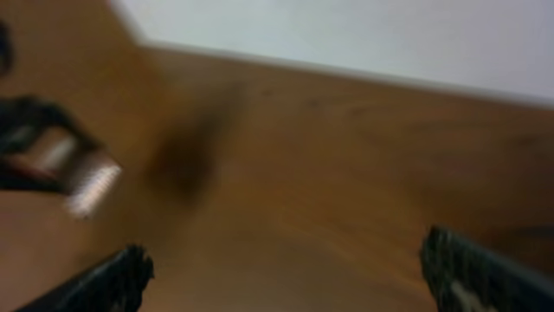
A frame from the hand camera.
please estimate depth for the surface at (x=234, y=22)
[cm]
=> 62.8
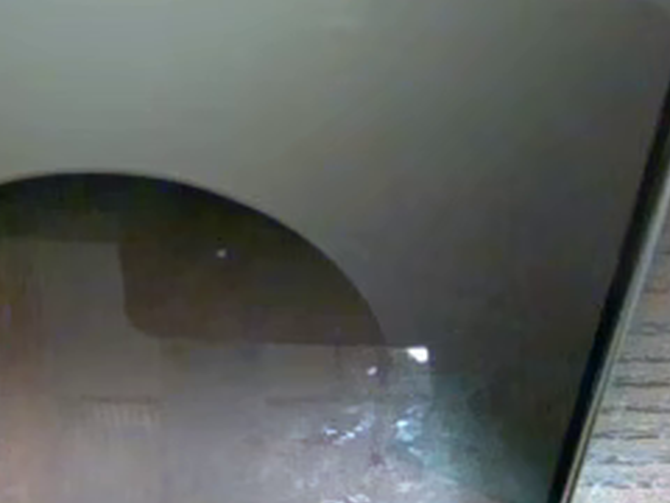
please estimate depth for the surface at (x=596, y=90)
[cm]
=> 6.7
